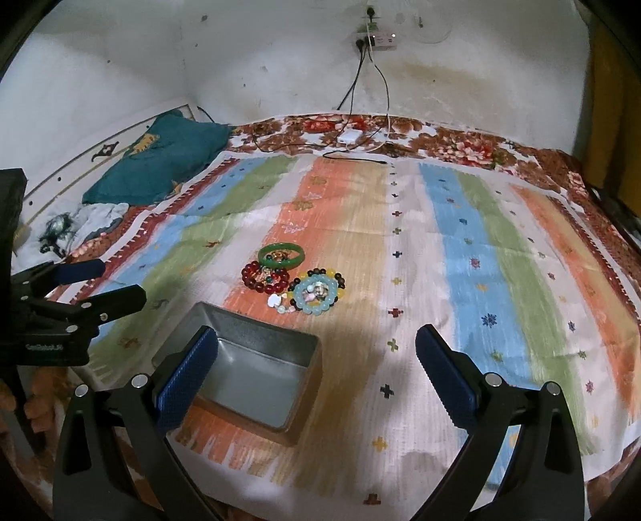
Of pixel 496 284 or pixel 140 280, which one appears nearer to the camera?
pixel 496 284

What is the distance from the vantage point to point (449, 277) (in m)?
0.333

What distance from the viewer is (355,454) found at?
161 mm

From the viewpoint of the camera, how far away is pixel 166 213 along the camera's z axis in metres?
0.554

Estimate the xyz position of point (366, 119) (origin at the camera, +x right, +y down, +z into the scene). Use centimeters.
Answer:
(20.1, -61.5, 92.1)

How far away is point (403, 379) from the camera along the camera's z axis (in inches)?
8.79

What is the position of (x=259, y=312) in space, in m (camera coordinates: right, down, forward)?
(-0.079, 0.066, 0.312)

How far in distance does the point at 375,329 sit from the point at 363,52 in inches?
41.49

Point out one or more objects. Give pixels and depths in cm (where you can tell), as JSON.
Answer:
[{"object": "empty open metal tin", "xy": [257, 377], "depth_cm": 24.0}, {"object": "pale blue bead bracelet", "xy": [319, 295]}, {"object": "dark red bead bracelet", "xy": [265, 277]}, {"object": "green bangle", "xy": [281, 257]}]

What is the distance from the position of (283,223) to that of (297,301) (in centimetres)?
20.8

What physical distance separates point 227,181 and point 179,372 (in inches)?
27.09

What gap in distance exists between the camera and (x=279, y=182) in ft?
2.015

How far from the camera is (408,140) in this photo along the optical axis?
2.656 ft

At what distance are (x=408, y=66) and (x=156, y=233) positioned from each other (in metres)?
1.089

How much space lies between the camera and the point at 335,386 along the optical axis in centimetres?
23.1

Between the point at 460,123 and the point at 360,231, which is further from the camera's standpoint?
the point at 460,123

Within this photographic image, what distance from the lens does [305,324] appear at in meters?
0.298
